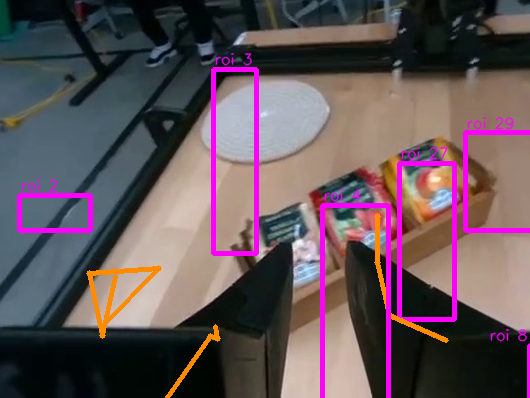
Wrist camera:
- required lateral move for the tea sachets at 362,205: Right
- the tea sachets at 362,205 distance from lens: 13 inches
